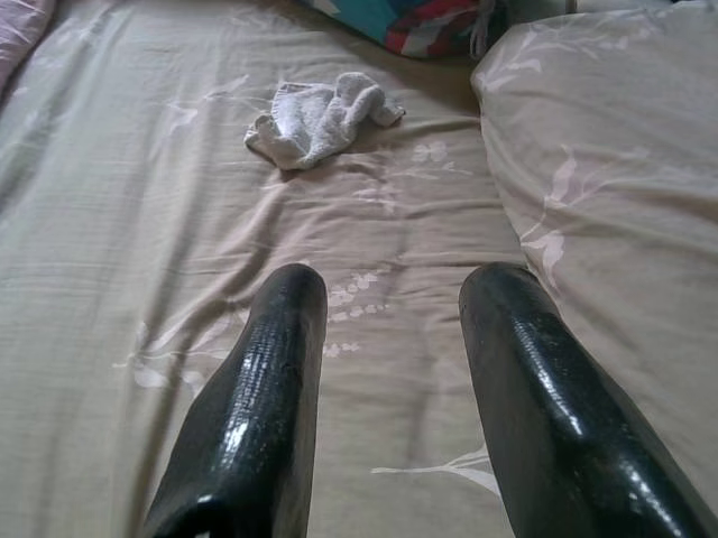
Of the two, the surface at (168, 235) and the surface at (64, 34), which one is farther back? I'd go with the surface at (64, 34).
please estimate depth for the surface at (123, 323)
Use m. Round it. It's 0.42 m away.
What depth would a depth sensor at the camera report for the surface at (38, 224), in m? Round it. Estimated at 0.50 m.
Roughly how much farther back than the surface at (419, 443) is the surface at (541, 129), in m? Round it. The gap is 0.07 m.
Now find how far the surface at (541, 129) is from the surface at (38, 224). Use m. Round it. I'd say 0.54 m.
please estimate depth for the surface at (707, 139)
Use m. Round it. I'd estimate 0.37 m.
